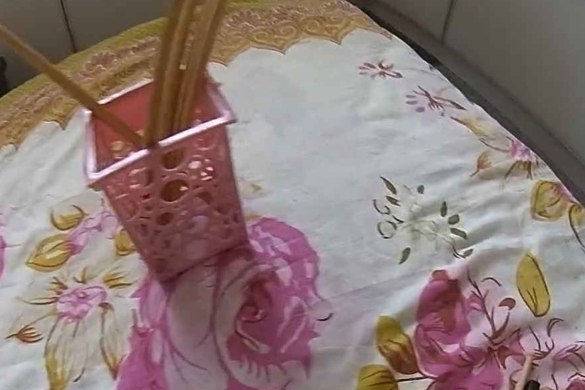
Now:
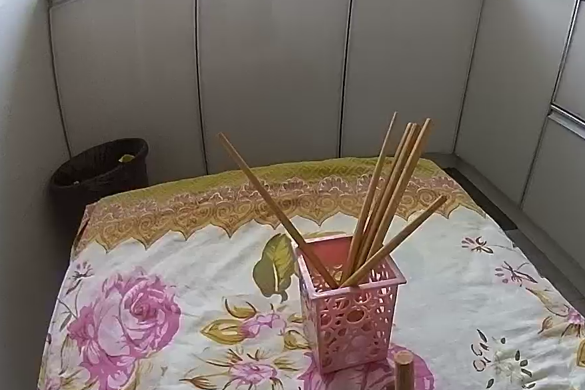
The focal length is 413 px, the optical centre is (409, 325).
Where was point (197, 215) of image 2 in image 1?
[31, 115]
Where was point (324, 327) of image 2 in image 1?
[132, 218]
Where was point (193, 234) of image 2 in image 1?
[24, 140]
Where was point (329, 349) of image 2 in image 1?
[156, 247]
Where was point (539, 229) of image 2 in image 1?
[466, 61]
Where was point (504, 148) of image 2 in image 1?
out of view
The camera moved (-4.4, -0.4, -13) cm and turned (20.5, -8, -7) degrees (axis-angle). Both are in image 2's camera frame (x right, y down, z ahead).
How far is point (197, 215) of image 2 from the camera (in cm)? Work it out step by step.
In image 1: (31, 115)
Lens distortion: too large to triangulate
Depth ≈ 50.1 cm
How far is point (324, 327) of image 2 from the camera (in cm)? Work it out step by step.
In image 1: (132, 218)
Lens distortion: too large to triangulate
Depth ≈ 32.9 cm
